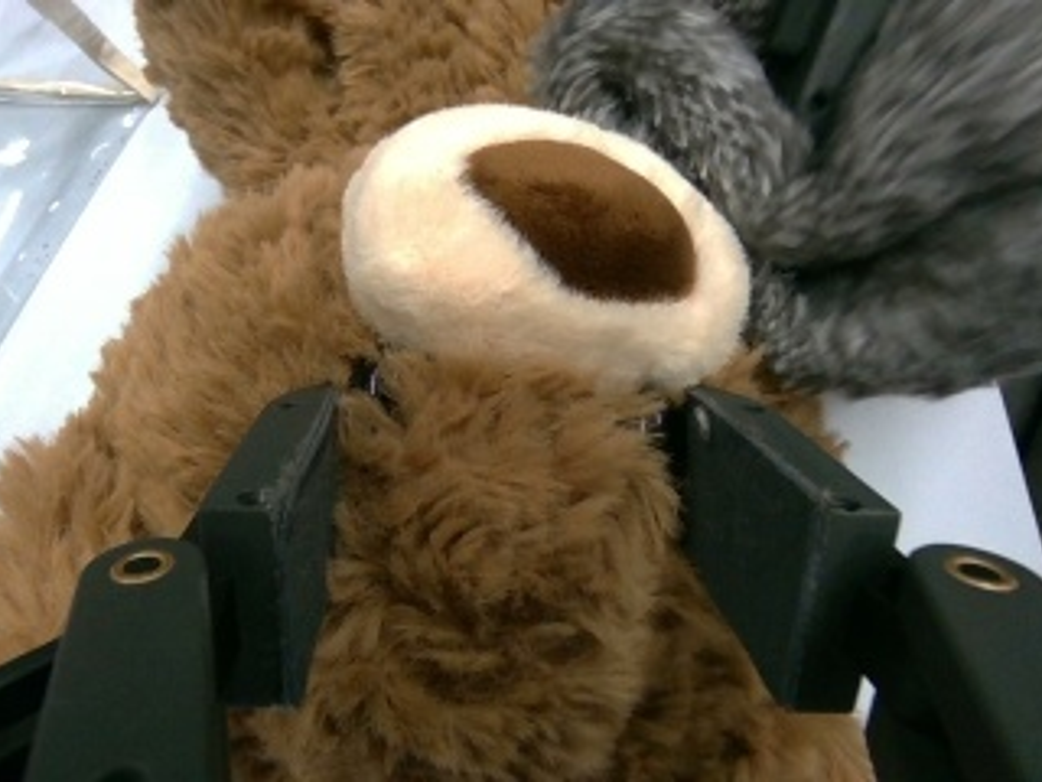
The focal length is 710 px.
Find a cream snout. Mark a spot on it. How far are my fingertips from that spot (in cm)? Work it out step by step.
Where the fingertips would meet: pixel (509, 438), depth ≈ 11.4 cm
Cream snout: pixel (542, 246), depth ≈ 8.1 cm
Ahead = object depth − fingertip depth = 8.1 − 11.4 = -3.3 cm
Right of the fingertips ≈ 0.1 cm
Down from the fingertips ≈ -2.4 cm
Total distance = √(ahead² + right² + down²) = √((-3.3)² + 0.1² + (-2.4)²) = 4.1 cm
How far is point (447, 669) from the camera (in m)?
0.079
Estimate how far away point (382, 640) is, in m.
0.080
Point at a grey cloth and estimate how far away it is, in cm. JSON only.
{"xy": [900, 210], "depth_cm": 9.7}
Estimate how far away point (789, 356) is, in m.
0.103
